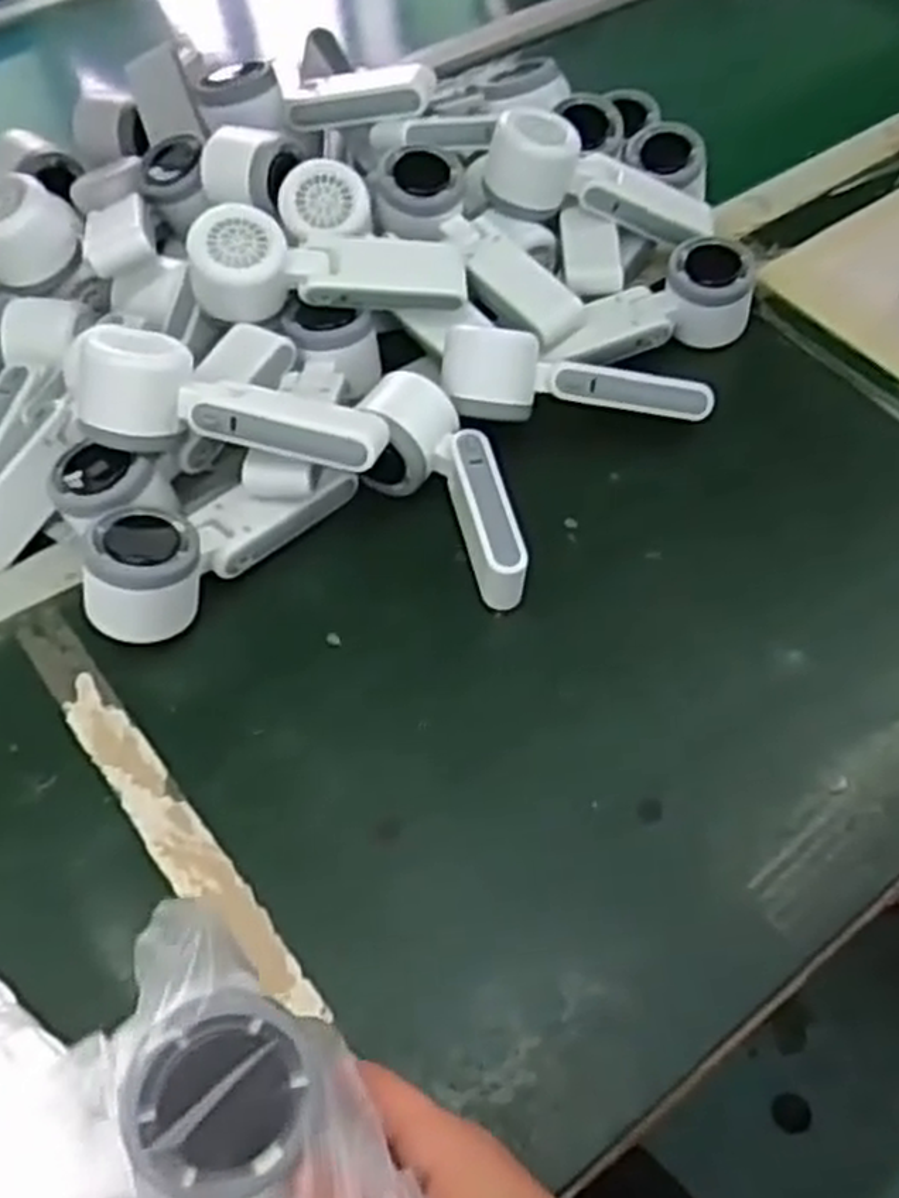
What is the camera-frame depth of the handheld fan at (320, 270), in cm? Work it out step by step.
Edges: (188, 263), (463, 263)
Actual size across the line of sight: about 17.2 cm
Size in the image = 463 - 188 = 275 px
Focal length: about 1050 px
Distance from the camera = focal length * actual size / size in the image = 1050 * 17.2 / 275 = 65.7 cm
